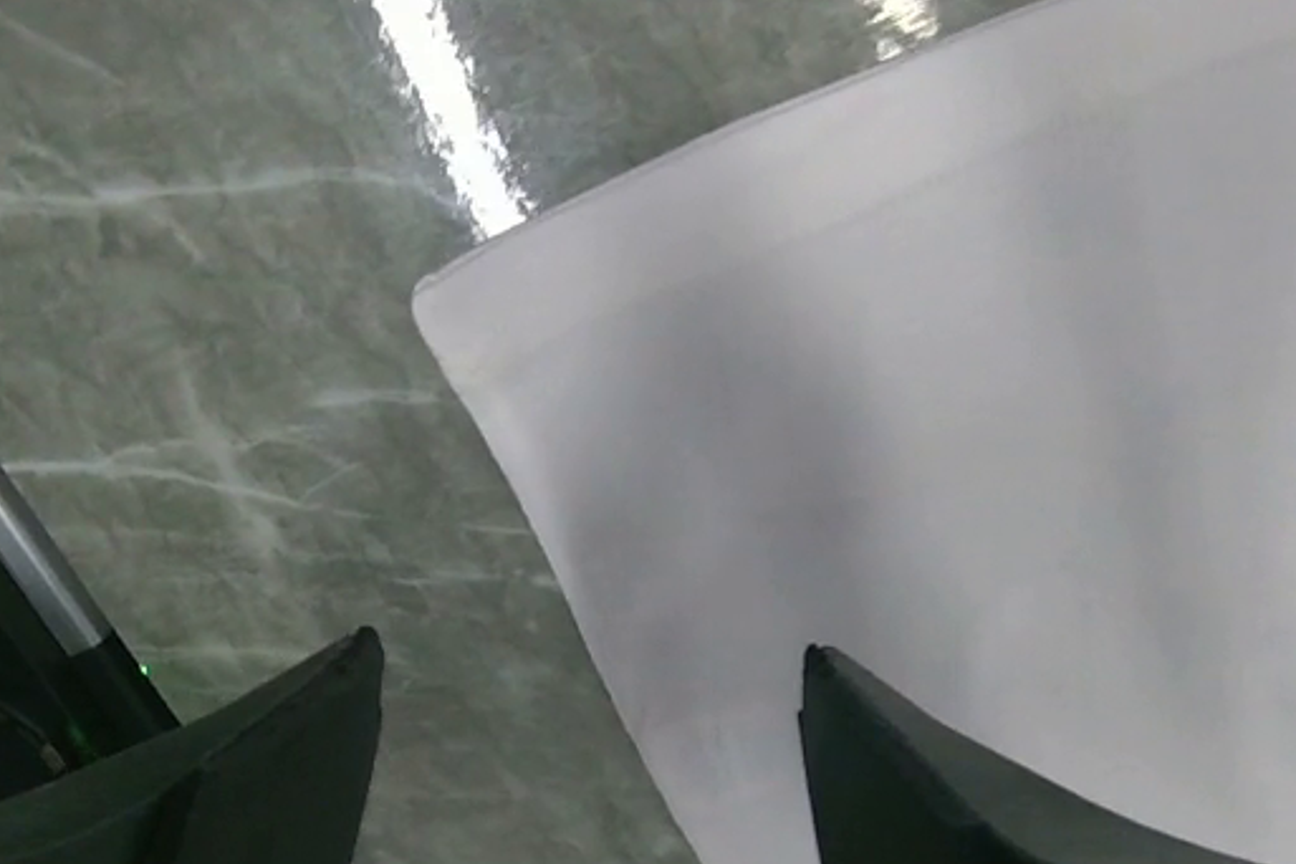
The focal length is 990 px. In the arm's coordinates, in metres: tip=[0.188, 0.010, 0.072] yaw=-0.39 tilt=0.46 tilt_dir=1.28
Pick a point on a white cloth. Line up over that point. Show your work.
White cloth: at (1004, 372)
Where the gripper would land: (620, 494)
Gap right in the image ~ 0.076 m
Gap up in the image ~ 0.029 m
Image right, in the arm's axes = (cos(yaw), sin(yaw)) = (cos(-0.39), sin(-0.39)) = (0.925, -0.380)
Image up, in the arm's axes = (-sin(yaw), cos(yaw)) = (0.380, 0.925)
Move = gap right * image right + gap up * image up = 0.076 * (0.925, -0.380) + 0.029 * (0.380, 0.925) = (0.081, -0.002) m
New position = tip + move = (0.188, 0.010) + (0.081, -0.002) = (0.269, 0.008) m
Distance to move = sqrt(0.081**2 + (-0.002)**2) = 0.081 m
Lined up already (within 0.02 m)? 0.081 >= 0.02, so no
